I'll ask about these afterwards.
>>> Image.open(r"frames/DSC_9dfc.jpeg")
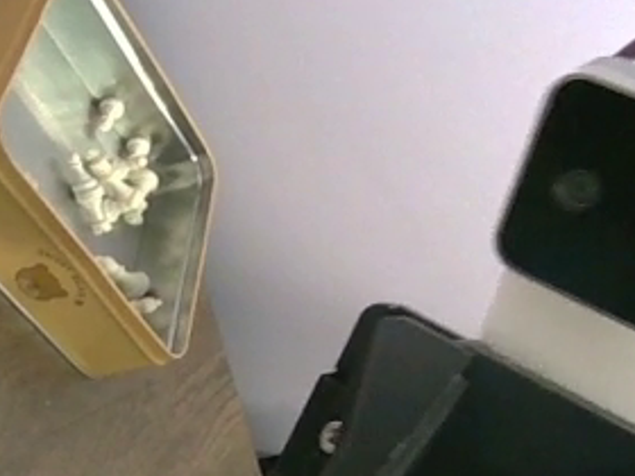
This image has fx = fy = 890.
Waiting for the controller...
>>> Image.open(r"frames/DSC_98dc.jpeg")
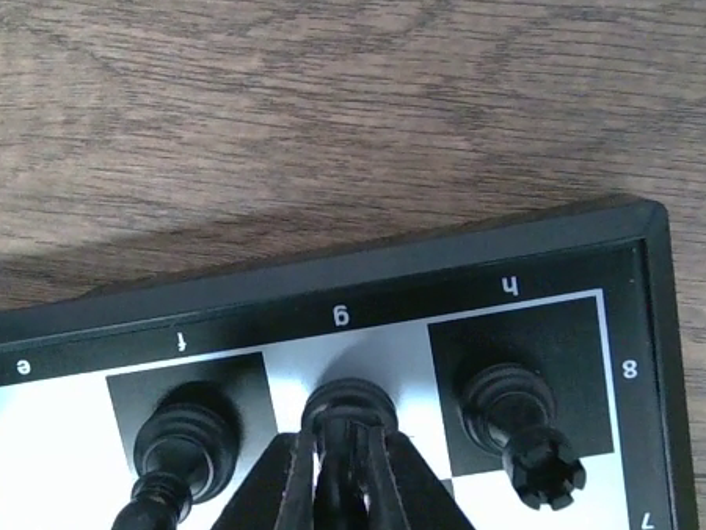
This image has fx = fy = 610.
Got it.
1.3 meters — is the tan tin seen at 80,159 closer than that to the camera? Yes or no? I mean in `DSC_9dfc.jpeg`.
yes
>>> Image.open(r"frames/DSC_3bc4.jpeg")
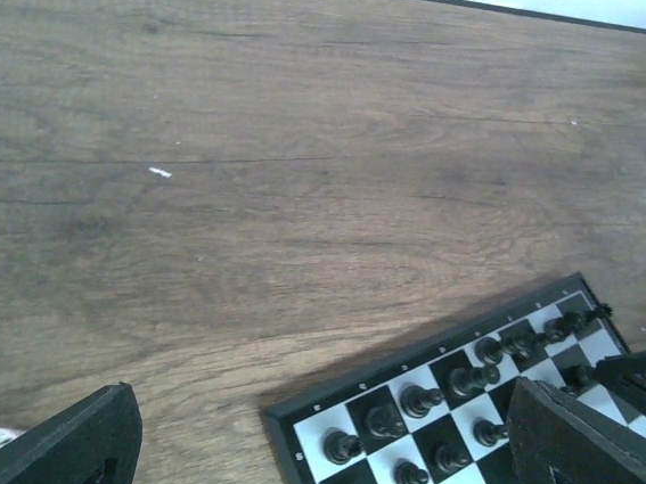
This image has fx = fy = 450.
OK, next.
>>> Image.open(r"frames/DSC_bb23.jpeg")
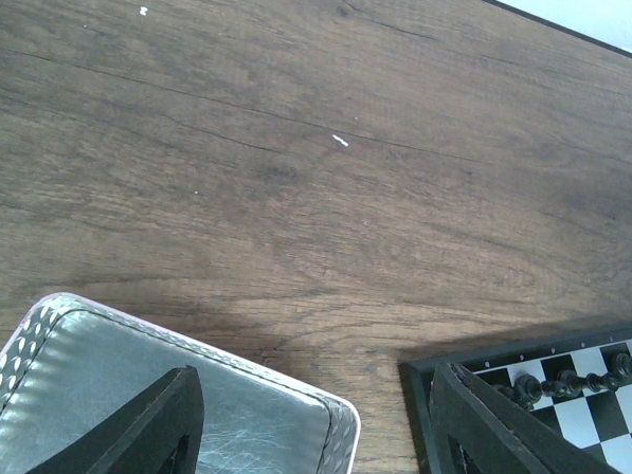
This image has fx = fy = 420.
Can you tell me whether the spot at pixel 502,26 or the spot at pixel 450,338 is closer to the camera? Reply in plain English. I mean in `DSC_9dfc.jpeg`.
The spot at pixel 450,338 is nearer.
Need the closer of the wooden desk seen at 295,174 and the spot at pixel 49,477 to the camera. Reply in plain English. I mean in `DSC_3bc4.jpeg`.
the spot at pixel 49,477
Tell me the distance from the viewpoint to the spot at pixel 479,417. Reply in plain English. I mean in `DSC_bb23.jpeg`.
Depth: 0.068 meters.
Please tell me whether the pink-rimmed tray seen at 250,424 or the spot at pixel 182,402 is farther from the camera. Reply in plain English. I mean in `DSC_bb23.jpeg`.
The pink-rimmed tray seen at 250,424 is further away.
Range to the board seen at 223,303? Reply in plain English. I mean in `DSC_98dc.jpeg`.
Maybe 0.115 meters.
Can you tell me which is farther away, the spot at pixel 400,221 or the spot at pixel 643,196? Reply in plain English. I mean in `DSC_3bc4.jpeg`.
The spot at pixel 643,196 is more distant.
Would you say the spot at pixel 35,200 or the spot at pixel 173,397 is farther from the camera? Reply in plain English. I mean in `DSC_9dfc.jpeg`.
I think the spot at pixel 173,397.
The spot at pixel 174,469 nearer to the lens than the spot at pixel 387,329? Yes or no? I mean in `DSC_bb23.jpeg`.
yes
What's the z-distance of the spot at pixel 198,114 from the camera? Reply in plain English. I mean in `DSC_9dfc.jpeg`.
Close to 0.744 meters.
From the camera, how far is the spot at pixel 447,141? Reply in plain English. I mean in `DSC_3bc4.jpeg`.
Estimated at 0.412 meters.
